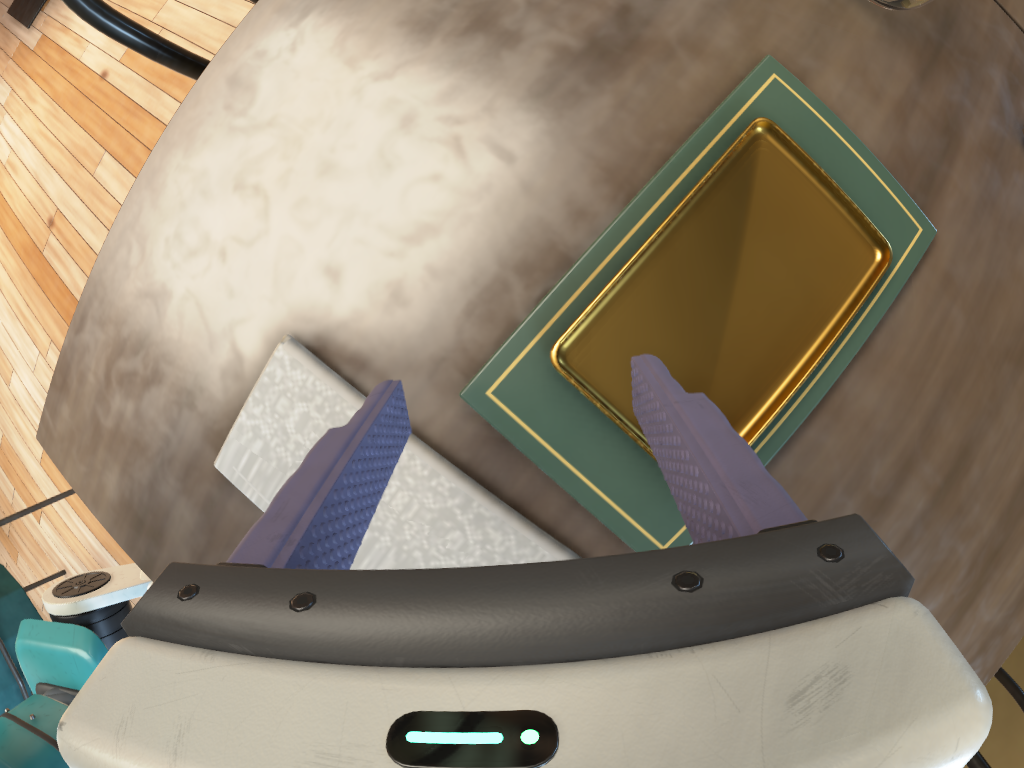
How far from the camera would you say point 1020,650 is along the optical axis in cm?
73.8

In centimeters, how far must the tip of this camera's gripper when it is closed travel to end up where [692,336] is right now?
10.2

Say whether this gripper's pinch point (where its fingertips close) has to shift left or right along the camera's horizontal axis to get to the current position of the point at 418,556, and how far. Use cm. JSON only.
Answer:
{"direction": "left", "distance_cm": 5.5}

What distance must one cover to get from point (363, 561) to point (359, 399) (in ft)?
0.309

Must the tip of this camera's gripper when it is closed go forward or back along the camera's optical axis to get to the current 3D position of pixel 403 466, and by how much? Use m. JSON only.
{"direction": "forward", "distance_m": 0.061}

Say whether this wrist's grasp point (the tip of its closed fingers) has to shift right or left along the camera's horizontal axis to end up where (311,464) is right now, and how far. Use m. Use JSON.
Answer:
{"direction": "left", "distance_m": 0.061}

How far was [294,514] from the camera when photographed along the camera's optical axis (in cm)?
11.5

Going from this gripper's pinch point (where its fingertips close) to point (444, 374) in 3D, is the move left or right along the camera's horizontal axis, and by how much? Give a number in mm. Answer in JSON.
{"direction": "left", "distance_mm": 39}

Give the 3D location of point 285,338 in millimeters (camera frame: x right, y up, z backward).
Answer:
(-130, 26, -275)

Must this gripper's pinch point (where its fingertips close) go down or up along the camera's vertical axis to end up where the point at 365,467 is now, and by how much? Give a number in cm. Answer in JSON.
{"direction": "down", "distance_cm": 2.1}

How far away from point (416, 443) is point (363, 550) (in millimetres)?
73

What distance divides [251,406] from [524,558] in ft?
0.587

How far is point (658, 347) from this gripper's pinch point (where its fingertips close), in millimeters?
86

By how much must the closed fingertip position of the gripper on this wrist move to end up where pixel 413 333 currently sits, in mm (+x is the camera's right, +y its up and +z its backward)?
(-56, 32, -66)

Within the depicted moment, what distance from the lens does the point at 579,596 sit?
2.69 inches

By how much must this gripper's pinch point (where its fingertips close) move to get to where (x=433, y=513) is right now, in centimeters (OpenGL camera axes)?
(-4.5, -6.5, -6.2)

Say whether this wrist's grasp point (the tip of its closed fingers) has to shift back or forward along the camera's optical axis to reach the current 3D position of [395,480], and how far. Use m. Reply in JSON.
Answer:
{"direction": "forward", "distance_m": 0.062}

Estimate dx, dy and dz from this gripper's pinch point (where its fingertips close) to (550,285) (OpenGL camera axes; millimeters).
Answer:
(18, 56, -57)

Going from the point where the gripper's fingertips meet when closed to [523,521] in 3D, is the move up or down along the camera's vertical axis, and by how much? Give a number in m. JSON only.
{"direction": "down", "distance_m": 0.069}

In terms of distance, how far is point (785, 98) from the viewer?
234 mm
